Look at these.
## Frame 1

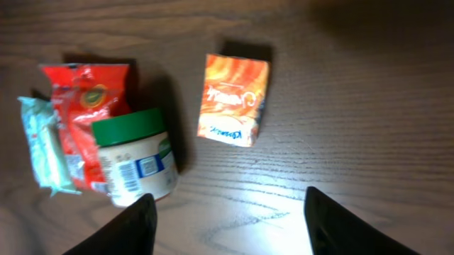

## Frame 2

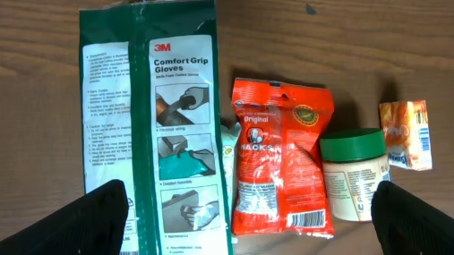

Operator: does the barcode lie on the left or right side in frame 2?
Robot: right
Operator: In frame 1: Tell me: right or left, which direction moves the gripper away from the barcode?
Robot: right
